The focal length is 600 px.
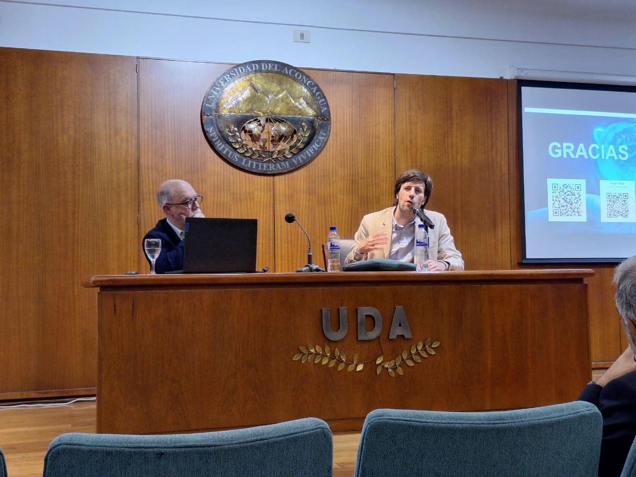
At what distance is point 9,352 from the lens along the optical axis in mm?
3977

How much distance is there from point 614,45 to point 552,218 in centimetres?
170

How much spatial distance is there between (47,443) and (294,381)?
134 cm

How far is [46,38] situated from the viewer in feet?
13.7

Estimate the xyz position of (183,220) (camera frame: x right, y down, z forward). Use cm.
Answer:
(-80, -11, 354)

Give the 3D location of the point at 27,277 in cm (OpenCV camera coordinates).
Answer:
(-196, 26, 402)

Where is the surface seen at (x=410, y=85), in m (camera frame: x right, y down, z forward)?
(0.73, -1.22, 4.72)

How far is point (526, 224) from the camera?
16.1 feet

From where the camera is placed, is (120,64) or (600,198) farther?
(600,198)

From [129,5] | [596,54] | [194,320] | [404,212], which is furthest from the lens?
[596,54]

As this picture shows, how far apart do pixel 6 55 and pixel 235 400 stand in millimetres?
3101

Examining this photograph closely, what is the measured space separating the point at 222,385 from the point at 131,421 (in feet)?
1.19

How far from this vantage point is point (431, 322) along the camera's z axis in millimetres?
2588

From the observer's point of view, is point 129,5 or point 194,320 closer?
point 194,320

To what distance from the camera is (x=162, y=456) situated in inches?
32.1

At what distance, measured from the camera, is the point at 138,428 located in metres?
2.27

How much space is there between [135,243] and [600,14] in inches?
171

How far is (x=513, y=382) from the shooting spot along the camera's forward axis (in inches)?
103

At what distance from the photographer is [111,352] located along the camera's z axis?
227cm

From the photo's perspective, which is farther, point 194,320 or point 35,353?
point 35,353

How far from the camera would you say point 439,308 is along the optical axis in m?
2.60

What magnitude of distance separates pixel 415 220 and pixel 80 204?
7.54 feet

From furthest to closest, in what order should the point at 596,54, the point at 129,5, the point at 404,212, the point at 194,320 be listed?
the point at 596,54, the point at 129,5, the point at 404,212, the point at 194,320
